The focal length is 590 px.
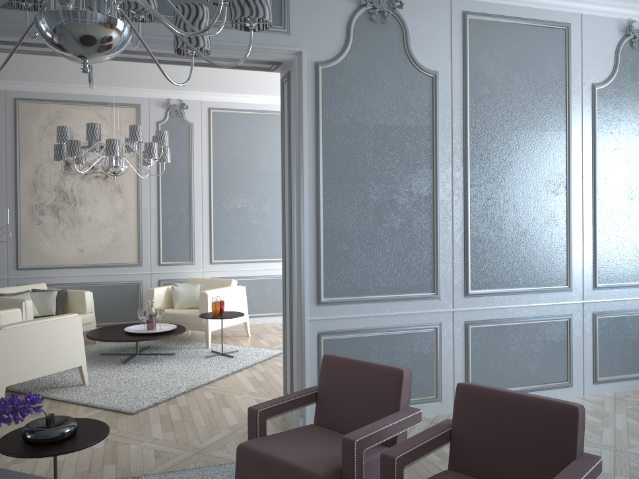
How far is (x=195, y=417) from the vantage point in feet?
12.3

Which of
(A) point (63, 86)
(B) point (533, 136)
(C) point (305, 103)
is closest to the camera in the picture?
(C) point (305, 103)

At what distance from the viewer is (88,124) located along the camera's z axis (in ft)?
15.6

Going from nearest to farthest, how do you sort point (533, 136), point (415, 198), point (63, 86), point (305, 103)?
point (305, 103) → point (415, 198) → point (533, 136) → point (63, 86)

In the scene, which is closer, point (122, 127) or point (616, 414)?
point (616, 414)

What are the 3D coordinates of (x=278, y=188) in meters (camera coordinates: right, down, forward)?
(-0.50, -0.63, 7.13)

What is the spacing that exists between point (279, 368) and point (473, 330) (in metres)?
1.82

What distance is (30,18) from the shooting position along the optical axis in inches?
116

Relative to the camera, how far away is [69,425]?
7.62ft

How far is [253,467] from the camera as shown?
89.1 inches

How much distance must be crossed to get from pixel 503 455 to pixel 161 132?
409cm

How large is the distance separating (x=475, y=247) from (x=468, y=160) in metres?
0.57

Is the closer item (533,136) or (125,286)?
(533,136)

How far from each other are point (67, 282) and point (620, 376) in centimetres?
541

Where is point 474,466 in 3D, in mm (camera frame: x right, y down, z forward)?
(556, 812, 2116)

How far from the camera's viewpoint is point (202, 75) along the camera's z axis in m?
5.96

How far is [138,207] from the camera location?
6.62 meters

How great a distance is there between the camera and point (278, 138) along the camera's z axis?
7107 mm

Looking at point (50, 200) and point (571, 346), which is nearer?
point (571, 346)

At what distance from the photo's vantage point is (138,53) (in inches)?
126

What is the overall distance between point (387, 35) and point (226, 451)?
260 cm

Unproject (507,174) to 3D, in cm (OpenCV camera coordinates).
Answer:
(125, -43, 388)

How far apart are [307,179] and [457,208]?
40.2 inches
